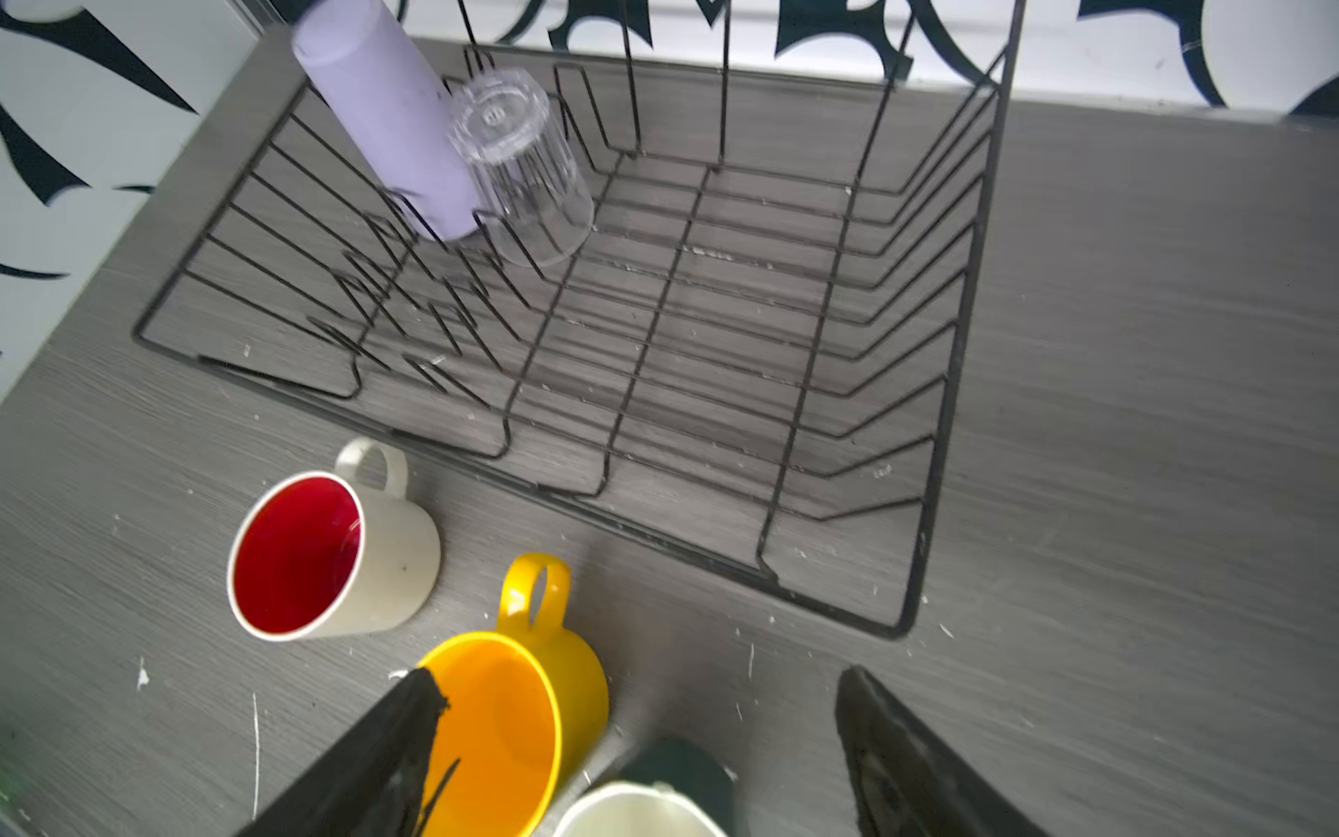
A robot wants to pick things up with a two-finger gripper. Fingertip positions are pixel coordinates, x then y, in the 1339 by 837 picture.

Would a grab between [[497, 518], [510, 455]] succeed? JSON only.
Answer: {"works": true}

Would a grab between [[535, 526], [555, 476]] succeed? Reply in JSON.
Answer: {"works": true}

